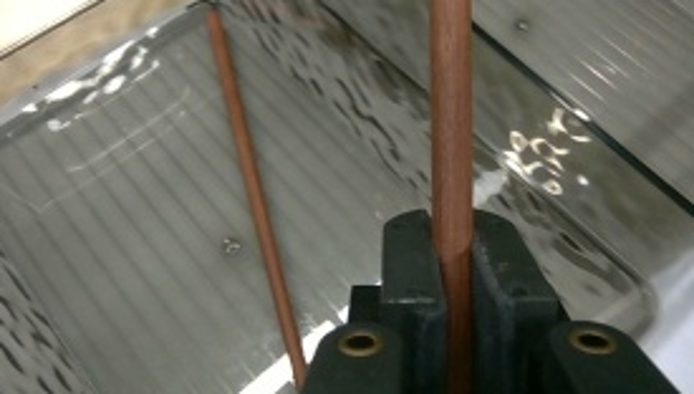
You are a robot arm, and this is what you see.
> the surface at [508, 279] further than 4 centimetres from cam
Yes or no?
Yes.
> the surface at [271, 213] further than 60 centimetres from cam
Yes or no?
No.
> the surface at [200, 147] further than 65 centimetres from cam
Yes or no?
No.
> the surface at [102, 114] further than 70 centimetres from cam
Yes or no?
No.
